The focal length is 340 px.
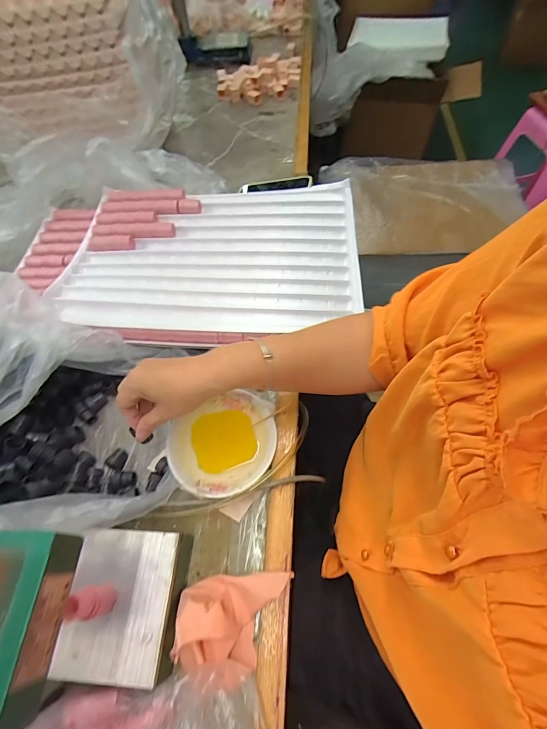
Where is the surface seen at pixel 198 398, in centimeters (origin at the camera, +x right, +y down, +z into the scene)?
(-7.6, 3.5, 34.8)

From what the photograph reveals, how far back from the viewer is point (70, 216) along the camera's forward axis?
0.624 metres

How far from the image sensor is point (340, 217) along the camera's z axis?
0.573 metres

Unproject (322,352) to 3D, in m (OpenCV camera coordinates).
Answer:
(0.052, -0.013, 0.364)

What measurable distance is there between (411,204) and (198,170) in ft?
2.043

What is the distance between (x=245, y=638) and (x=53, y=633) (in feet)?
0.701

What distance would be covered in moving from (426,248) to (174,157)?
0.646 meters

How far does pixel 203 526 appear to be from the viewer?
402 millimetres

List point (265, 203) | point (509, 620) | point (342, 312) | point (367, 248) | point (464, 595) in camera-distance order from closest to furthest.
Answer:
point (509, 620) < point (464, 595) < point (342, 312) < point (265, 203) < point (367, 248)

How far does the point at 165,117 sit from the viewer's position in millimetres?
648

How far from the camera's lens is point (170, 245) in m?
0.554

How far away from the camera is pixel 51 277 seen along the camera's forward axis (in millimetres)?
553

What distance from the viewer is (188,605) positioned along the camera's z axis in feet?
1.091

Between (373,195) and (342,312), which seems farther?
(373,195)

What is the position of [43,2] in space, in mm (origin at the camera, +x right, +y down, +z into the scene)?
(-363, -572, 541)

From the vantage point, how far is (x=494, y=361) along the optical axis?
0.685 ft

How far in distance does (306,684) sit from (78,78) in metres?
1.010

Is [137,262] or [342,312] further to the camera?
[137,262]

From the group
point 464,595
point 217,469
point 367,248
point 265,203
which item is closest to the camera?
point 464,595

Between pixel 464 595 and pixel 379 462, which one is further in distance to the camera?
pixel 379 462

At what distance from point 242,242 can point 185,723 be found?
22.03 inches

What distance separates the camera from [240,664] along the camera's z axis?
12.97 inches

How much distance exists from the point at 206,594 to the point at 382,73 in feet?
6.234
